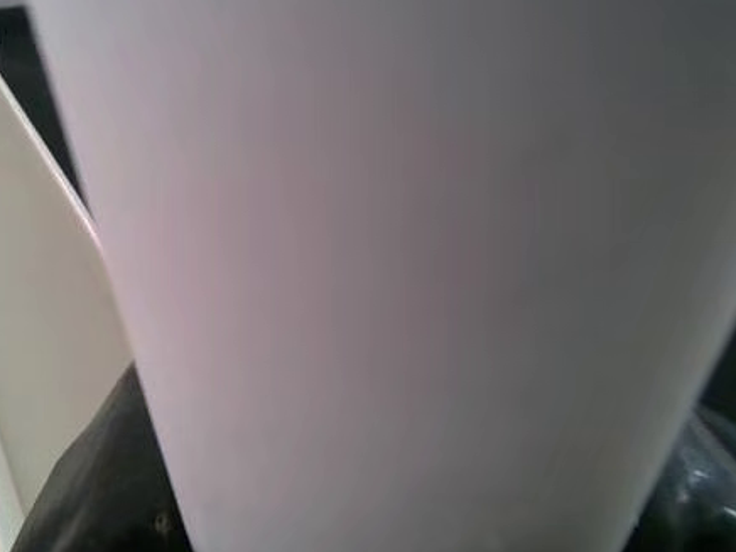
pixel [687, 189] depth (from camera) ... 4.9 cm
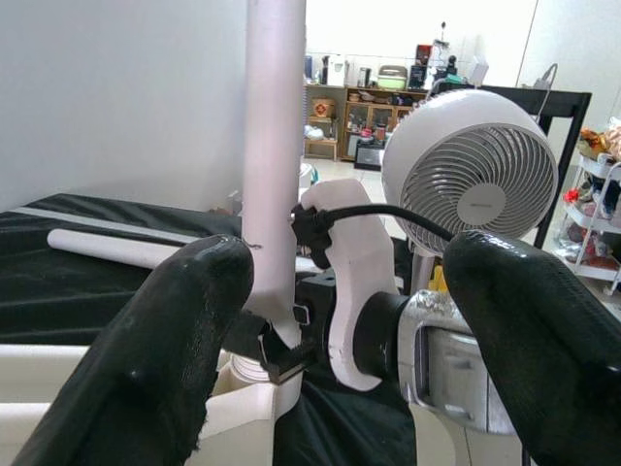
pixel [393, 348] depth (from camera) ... 19.7 cm
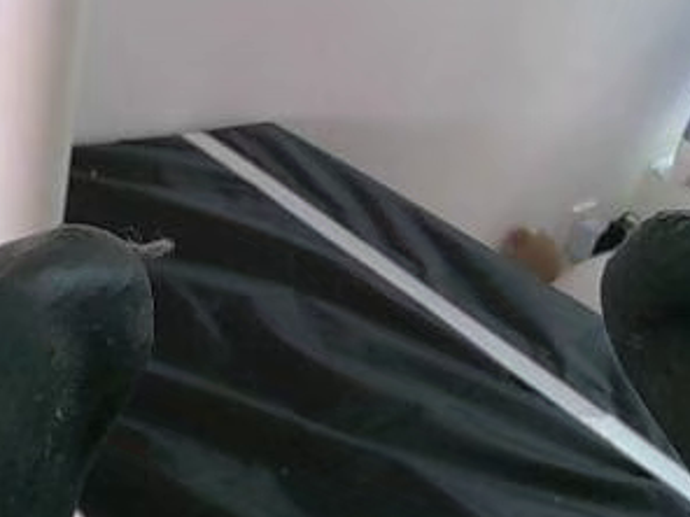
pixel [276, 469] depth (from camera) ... 37.4 cm
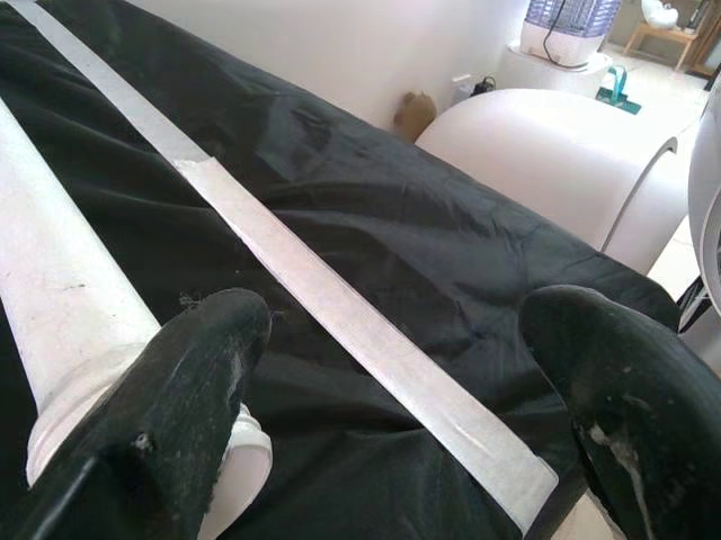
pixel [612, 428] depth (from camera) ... 6.8 cm
